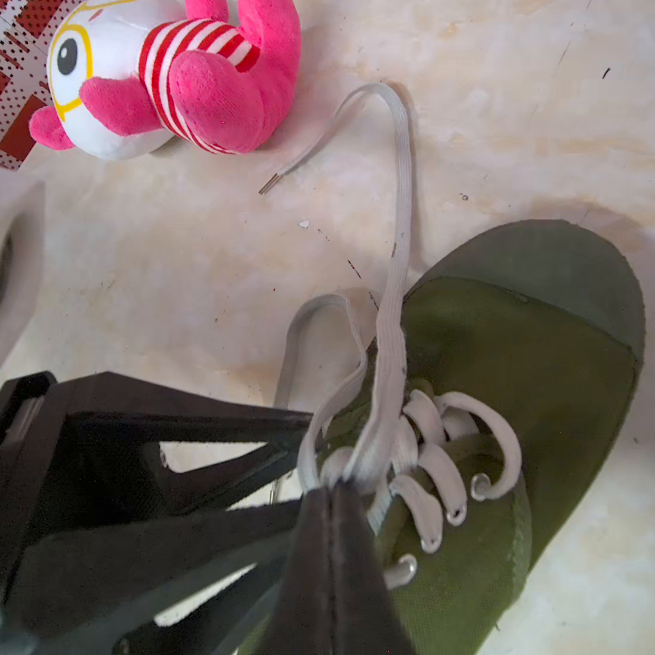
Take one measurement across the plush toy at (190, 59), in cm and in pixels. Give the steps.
Physical size ≈ 17.5 cm
Edges: (47, 67), (299, 54)
Size in the image = √((299 - 47)² + (67 - 54)²) = 252 px
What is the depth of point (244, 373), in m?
0.25
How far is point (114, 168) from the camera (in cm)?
35.2
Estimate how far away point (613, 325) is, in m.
0.16
